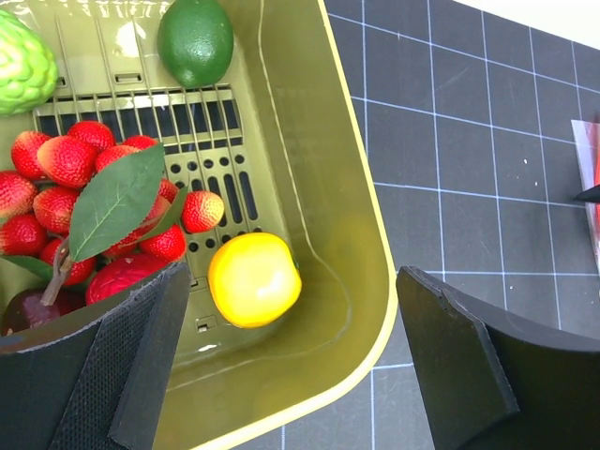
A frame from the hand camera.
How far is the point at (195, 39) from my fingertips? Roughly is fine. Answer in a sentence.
The point at (195, 39) is located 25 cm from the end effector's fingertips.

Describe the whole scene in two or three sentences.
An olive-green plastic basket holding fruit-like items, including a bunch of red strawberry-like pieces with green leaves and a round yellow item, sits on a dark surface marked with a grid of pale lines. Two dark gripper fingers reach in from the bottom of the view. Part of a red and white item is visible at the right edge.

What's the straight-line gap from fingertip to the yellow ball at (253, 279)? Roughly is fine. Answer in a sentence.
The gap from the gripper tips to the yellow ball at (253, 279) is around 14 cm.

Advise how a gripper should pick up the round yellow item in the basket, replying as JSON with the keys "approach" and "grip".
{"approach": "come down from above, keeping the fingers clear of the basket wall", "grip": "close gently on opposite sides of the rounded body"}

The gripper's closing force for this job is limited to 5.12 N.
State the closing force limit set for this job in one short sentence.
The closing force limit is 5.12 N.

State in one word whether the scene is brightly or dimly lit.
Brightly

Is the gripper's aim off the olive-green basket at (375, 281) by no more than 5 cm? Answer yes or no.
no

